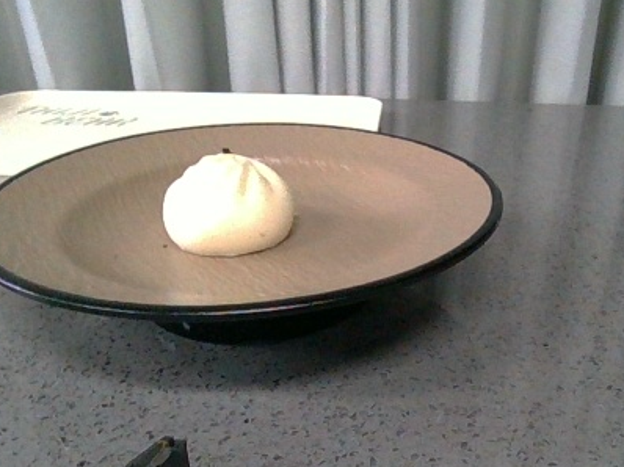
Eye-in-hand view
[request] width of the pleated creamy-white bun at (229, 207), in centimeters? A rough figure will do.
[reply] 6 cm
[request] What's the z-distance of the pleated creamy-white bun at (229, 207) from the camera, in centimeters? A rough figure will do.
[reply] 27 cm
